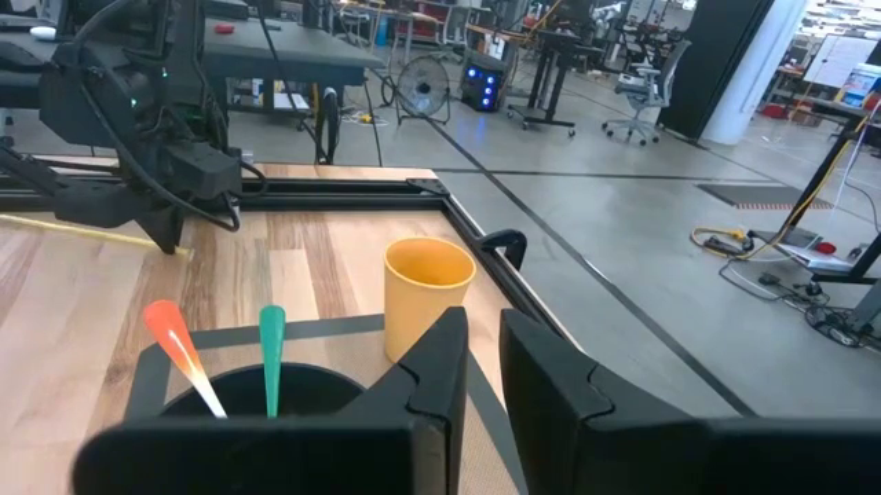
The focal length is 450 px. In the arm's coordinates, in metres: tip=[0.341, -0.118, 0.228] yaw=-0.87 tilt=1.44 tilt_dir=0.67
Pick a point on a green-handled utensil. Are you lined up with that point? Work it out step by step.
Green-handled utensil: pixel (270, 314)
Spot straight below the gripper: below the image
Error right in the image ≈ -0.104 m
Error up in the image ≈ 0.159 m
Image right, in the arm's axes = (cos(yaw), sin(yaw)) = (cos(-0.87), sin(-0.87)) = (0.645, -0.764)
Image up, in the arm's axes = (-sin(yaw), cos(yaw)) = (0.764, 0.645)
Move = error right × image right + error up × image up = -0.104 × (0.645, -0.764) + 0.159 × (0.764, 0.645) = (0.054, 0.182) m
Target = tip + move = (0.341, -0.118) + (0.054, 0.182) = (0.395, 0.064) m
Length of the move = √(0.054² + 0.182²) = 0.190 m
Lined up (within 0.02 m)? 0.190 ≥ 0.02, so no
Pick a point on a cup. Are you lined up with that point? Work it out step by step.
Cup: pixel (430, 266)
Spot straight below the gripper: below the image
Error right in the image ≈ 0.006 m
Error up in the image ≈ 0.278 m
Image right, in the arm's axes = (cos(yaw), sin(yaw)) = (cos(-0.87), sin(-0.87)) = (0.645, -0.764)
Image up, in the arm's axes = (-sin(yaw), cos(yaw)) = (0.764, 0.645)
Move = error right × image right + error up × image up = 0.006 × (0.645, -0.764) + 0.278 × (0.764, 0.645) = (0.216, 0.175) m
Target = tip + move = (0.341, -0.118) + (0.216, 0.175) = (0.557, 0.057) m
Length of the move = √(0.216² + 0.175²) = 0.278 m
Lined up (within 0.02 m)? 0.278 ≥ 0.02, so no
